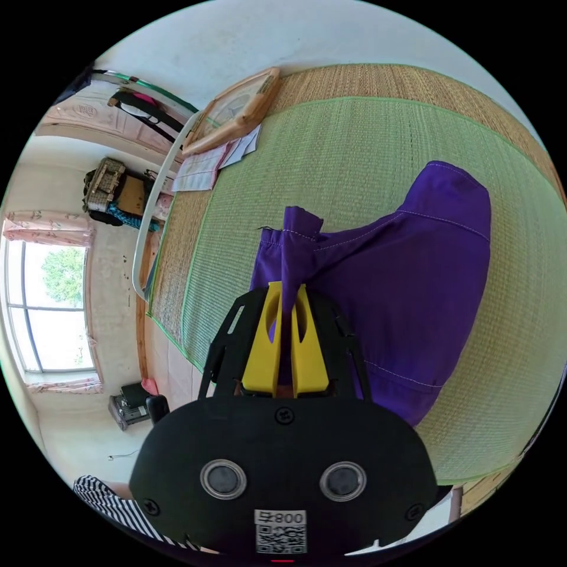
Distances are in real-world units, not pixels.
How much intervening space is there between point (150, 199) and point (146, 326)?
129.11 inches

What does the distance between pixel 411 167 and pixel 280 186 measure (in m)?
0.273

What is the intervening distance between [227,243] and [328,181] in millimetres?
282

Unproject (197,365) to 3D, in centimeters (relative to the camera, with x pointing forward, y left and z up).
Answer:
(43.5, 27.4, -23.3)

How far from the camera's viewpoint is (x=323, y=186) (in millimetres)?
282

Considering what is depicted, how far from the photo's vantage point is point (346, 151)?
255 millimetres

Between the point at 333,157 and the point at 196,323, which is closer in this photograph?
the point at 333,157

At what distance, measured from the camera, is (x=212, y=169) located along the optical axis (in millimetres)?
449

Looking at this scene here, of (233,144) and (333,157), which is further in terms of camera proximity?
(233,144)

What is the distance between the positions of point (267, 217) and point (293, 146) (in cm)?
19.8

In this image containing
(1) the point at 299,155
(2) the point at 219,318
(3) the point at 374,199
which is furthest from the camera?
(2) the point at 219,318

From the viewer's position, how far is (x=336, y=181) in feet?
0.881

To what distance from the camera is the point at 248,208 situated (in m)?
0.372

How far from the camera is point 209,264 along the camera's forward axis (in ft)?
1.428

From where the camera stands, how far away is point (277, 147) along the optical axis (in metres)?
0.338

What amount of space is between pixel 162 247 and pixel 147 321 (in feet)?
9.913

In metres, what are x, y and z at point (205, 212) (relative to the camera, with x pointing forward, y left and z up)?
(0.466, 0.262, 0.247)

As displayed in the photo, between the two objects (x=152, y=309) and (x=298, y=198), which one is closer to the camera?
(x=298, y=198)

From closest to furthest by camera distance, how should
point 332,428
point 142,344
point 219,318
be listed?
point 332,428 < point 219,318 < point 142,344

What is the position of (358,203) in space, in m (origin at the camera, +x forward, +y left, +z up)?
(0.250, -0.125, 0.149)

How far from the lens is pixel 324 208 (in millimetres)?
281

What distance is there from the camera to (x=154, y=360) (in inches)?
96.05

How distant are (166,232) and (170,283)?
0.834 ft
